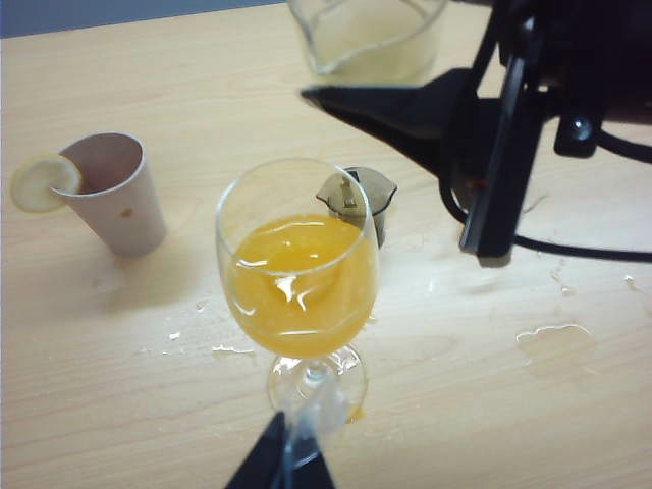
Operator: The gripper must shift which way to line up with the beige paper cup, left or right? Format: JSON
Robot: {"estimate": "left"}
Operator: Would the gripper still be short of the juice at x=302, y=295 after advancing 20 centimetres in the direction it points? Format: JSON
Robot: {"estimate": false}
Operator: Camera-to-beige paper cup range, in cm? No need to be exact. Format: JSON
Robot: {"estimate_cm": 36}
